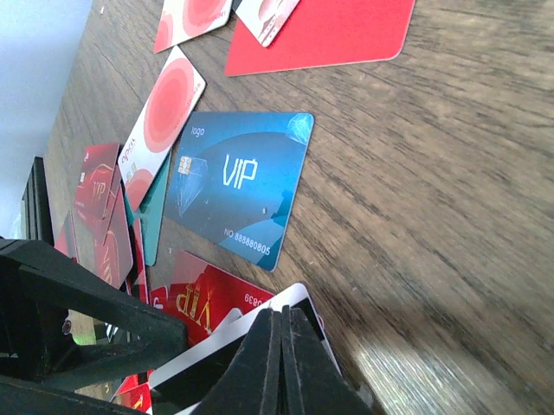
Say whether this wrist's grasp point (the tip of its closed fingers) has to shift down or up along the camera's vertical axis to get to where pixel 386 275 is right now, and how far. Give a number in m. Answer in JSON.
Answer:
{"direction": "up", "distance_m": 0.017}

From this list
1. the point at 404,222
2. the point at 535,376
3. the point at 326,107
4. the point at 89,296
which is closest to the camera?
the point at 535,376

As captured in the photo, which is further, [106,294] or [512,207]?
[106,294]

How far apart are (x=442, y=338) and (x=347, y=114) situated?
2.54 inches

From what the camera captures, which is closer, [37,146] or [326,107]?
[326,107]

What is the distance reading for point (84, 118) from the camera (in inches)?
12.40

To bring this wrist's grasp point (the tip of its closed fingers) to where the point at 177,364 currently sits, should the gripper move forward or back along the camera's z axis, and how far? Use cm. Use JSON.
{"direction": "forward", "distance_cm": 3.8}

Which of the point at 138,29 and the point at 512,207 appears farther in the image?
the point at 138,29

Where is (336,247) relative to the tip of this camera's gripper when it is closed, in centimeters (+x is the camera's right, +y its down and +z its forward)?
(1.6, -2.3, 0.1)

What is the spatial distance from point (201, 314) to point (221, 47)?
12.0 centimetres

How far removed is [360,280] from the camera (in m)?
0.089

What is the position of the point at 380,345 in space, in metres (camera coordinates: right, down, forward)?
(0.026, 0.034, 0.083)

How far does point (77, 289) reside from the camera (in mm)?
126

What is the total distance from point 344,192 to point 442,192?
27mm

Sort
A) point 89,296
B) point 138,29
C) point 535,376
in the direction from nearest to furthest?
point 535,376 → point 89,296 → point 138,29

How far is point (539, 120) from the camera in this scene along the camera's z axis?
6.7 cm

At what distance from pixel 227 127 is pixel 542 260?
0.116 metres

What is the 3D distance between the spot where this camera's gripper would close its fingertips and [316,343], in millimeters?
26

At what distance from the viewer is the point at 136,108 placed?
0.224 metres

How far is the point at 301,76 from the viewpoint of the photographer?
0.382ft

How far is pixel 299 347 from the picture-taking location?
0.230 feet

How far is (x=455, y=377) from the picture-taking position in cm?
7.0

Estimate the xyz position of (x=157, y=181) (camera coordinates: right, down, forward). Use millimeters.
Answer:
(-64, -14, 183)

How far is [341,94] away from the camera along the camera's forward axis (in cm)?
10.3

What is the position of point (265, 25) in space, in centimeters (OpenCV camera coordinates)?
(-0.4, -7.2, 13.4)
